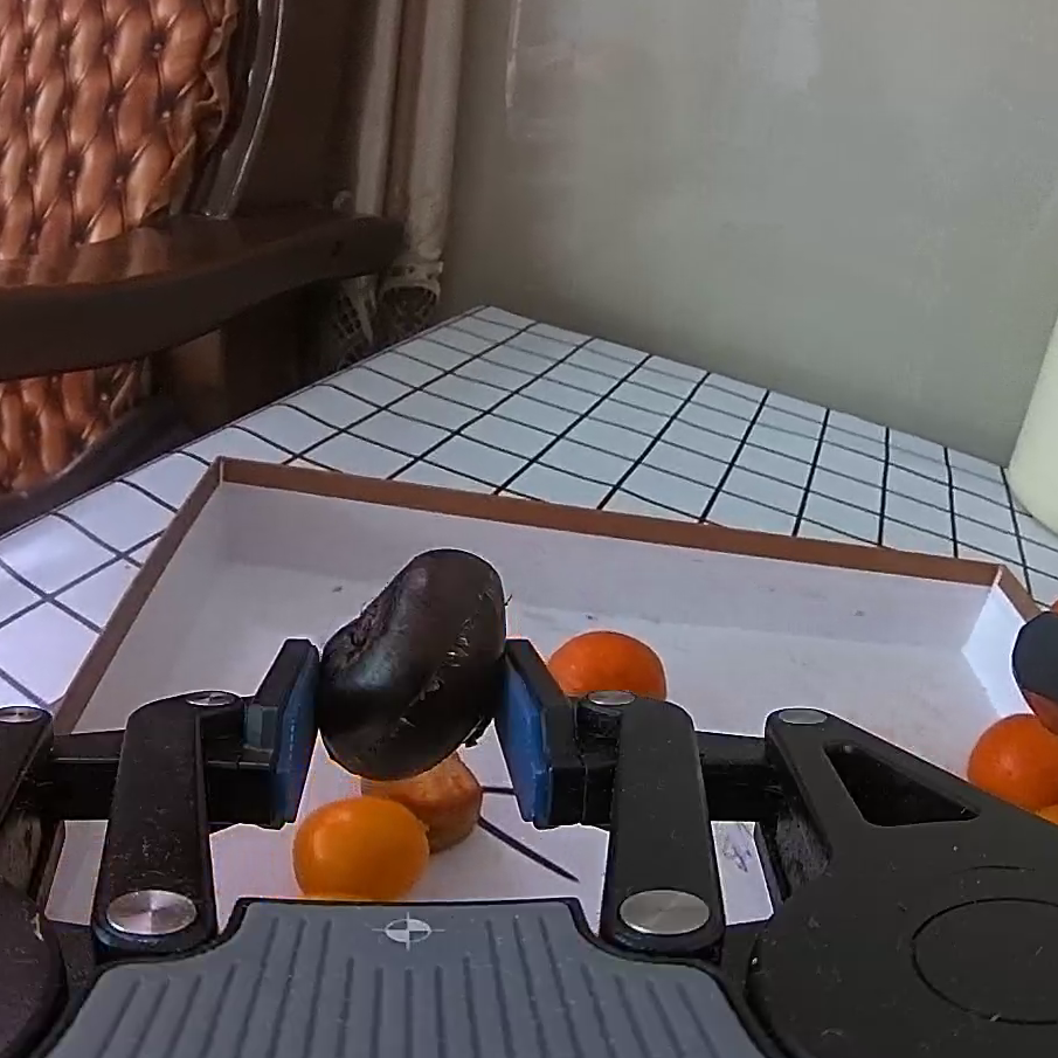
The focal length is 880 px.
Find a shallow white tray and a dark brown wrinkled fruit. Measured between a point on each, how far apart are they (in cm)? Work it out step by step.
Shallow white tray: at (899, 642), depth ≈ 31.9 cm
Dark brown wrinkled fruit: at (412, 673), depth ≈ 13.1 cm
Difference across the image ≈ 21.0 cm
Depth difference = 31.9 - 13.1 = 18.8 cm
Distance = √(difference across the image² + depth difference²) = √(21.0² + 18.8²) = 28.2 cm
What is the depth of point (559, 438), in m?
0.490
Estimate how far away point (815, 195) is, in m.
0.578
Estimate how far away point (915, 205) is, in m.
0.540
